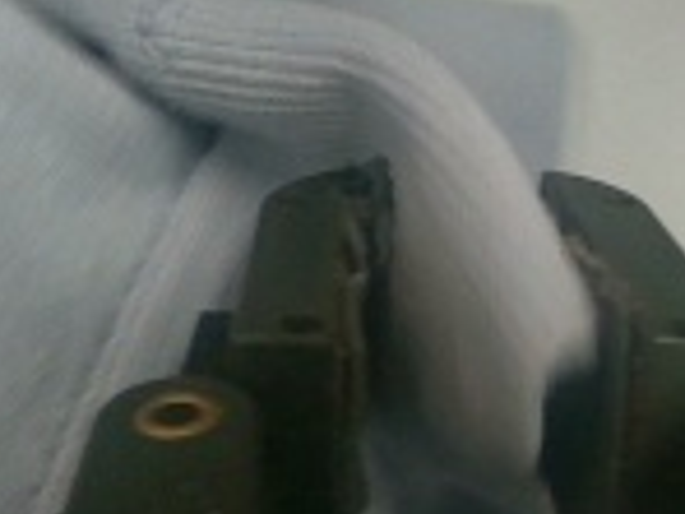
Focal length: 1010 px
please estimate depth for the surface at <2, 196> 12.4cm
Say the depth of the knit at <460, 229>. 9.3cm
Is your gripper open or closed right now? Partly open, around some material
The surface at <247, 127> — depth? 12.6cm
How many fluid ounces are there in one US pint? There are 16 US fluid ounces in one US pint.
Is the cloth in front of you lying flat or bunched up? Bunched up and folded over
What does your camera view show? A blurry close-up shows pale, ribbed fabric bunched up between two dark gripper fingers, with more light fabric to the left.
